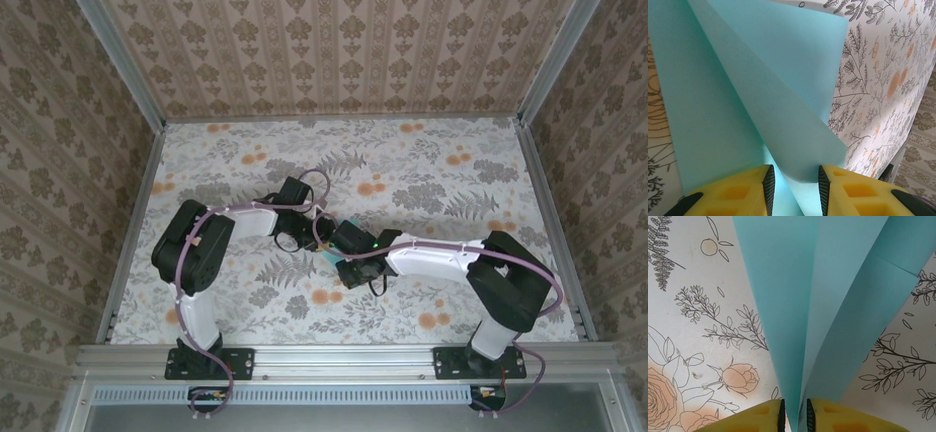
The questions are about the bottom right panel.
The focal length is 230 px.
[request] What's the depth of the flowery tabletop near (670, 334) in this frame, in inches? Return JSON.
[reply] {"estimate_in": 4.6}
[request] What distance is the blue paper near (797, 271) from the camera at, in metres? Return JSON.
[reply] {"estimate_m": 0.102}
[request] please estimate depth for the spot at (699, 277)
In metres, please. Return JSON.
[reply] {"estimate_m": 0.110}
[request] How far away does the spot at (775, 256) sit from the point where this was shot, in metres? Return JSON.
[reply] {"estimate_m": 0.102}
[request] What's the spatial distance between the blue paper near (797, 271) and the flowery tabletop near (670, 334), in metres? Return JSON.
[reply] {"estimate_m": 0.073}
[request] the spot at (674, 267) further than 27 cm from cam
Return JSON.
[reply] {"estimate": false}
